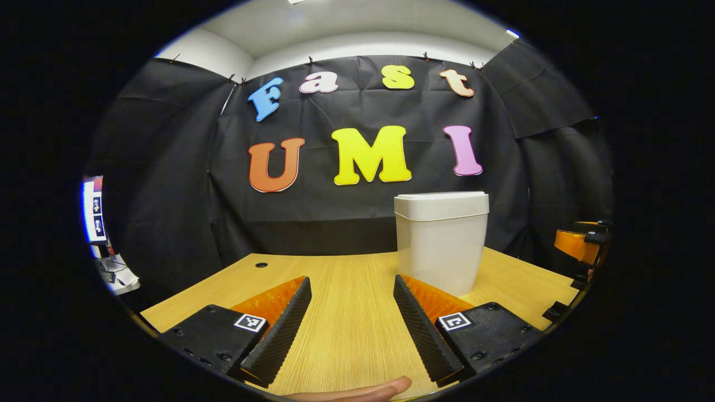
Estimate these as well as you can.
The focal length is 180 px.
The distance between the lens and the table at (352,312) is 32.1 cm.
Along the camera's viewing axis, the bin at (441,243) is 29.3 cm out.
Measured from the camera, the closer of the spot at (361,283) and the spot at (236,314) is the spot at (236,314).
The spot at (385,189) is at a depth of 73.8 cm.
The real-world distance between the spot at (499,180) and the bin at (441,243) is approximately 70.1 cm.
